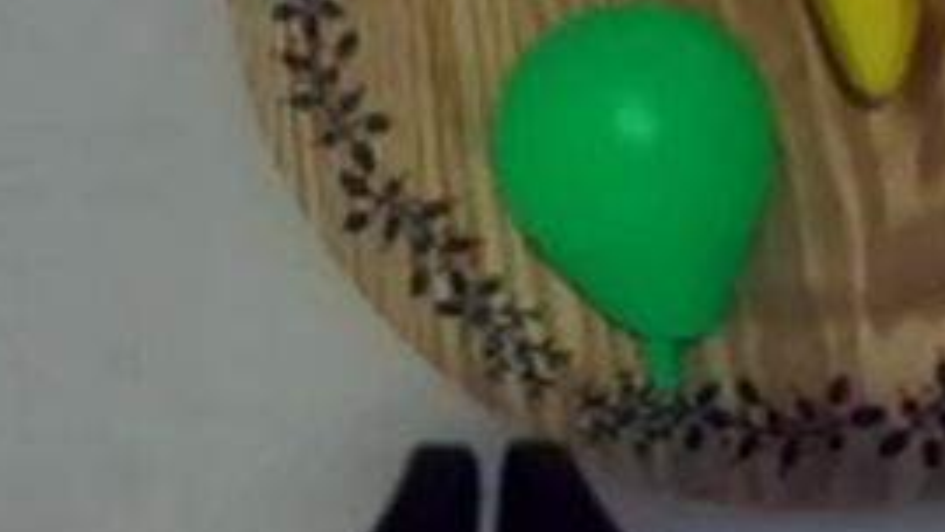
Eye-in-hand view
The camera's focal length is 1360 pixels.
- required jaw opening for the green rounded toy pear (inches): 2.6
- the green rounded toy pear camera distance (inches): 12.1
